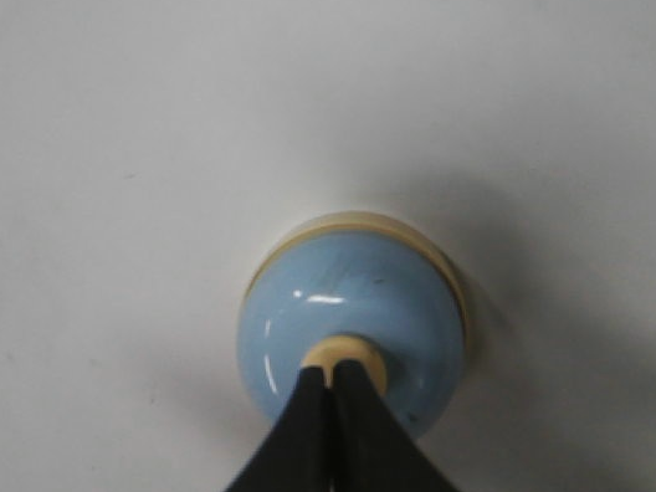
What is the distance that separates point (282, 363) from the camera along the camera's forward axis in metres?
0.146

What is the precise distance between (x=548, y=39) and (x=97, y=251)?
0.141 m

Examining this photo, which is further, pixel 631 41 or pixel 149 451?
pixel 149 451

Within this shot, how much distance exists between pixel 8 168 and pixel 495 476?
17.2cm

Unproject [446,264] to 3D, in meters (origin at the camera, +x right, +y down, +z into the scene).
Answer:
(0.033, 0.005, 0.169)

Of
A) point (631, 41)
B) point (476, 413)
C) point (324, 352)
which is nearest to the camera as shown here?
point (324, 352)

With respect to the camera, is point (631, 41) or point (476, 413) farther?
point (476, 413)

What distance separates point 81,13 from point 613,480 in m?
0.204

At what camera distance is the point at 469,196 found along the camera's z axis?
17.2 cm

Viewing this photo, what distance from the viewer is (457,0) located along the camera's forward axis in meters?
0.164

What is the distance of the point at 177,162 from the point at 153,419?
0.080 meters

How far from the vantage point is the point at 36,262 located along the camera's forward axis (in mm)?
186

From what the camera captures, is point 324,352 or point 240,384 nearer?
point 324,352

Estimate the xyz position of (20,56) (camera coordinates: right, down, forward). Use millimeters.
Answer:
(-88, -54, 176)

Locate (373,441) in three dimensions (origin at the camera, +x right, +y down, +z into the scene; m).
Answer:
(0.006, 0.027, 0.085)

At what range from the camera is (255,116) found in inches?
6.82

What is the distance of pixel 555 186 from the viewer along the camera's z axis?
0.169m

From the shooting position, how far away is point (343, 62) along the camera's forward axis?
16.9 cm

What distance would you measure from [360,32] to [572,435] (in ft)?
0.428

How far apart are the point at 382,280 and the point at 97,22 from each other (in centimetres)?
10.8

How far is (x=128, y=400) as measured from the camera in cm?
19.1

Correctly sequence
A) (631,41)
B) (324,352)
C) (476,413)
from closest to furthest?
(324,352) → (631,41) → (476,413)

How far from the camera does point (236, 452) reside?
0.628 ft
